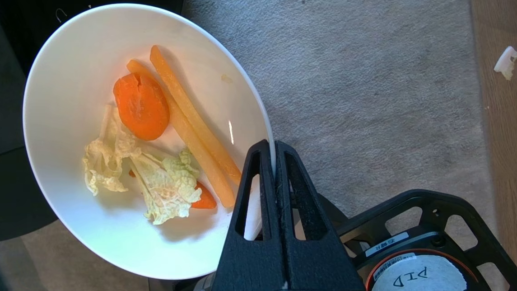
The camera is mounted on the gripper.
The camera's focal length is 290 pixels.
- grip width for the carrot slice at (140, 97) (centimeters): 2.7
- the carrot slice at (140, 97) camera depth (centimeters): 15.1
